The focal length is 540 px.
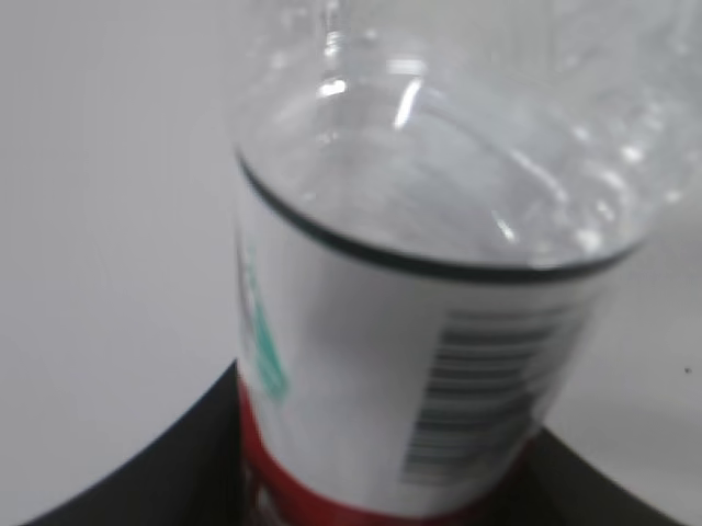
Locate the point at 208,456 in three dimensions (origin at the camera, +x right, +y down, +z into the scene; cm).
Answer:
(-2.2, 3.1, 8.2)

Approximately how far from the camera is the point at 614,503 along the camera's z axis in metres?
0.072

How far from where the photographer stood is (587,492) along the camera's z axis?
74mm

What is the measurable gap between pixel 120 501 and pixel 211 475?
0.016 m

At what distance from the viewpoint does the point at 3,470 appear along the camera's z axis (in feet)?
0.564

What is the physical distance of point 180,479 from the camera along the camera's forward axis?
74 millimetres

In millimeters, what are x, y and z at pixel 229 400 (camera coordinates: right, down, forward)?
(-22, 27, 96)

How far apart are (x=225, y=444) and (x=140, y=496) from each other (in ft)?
0.067

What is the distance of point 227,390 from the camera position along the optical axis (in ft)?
0.328

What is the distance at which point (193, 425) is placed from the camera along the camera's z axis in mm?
88

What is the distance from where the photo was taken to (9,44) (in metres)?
0.239

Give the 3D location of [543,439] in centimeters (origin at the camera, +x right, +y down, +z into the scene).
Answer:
(3.0, 3.1, 8.7)

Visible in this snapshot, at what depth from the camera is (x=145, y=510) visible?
67mm

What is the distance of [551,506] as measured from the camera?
2.76 inches
